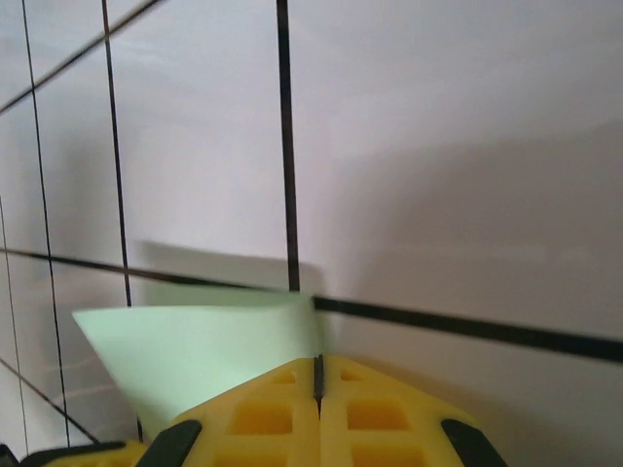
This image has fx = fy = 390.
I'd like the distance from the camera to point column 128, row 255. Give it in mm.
165mm
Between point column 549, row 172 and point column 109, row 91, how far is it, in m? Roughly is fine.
0.17m
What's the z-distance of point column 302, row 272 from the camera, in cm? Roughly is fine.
10cm
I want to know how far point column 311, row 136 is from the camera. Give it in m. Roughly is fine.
0.10m
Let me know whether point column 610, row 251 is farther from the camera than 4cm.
yes
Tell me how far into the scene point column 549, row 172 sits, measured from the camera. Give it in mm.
65mm
